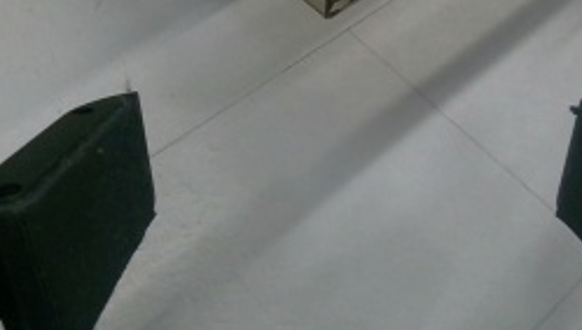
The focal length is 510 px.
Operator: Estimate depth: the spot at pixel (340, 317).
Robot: 112 millimetres.
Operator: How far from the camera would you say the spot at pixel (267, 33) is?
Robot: 153 millimetres.
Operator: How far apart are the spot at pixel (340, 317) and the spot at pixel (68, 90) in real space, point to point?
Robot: 97 millimetres.
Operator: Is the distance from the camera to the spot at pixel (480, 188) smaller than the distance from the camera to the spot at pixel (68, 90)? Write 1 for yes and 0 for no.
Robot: 1
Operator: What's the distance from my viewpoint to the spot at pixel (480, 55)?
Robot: 146 millimetres.
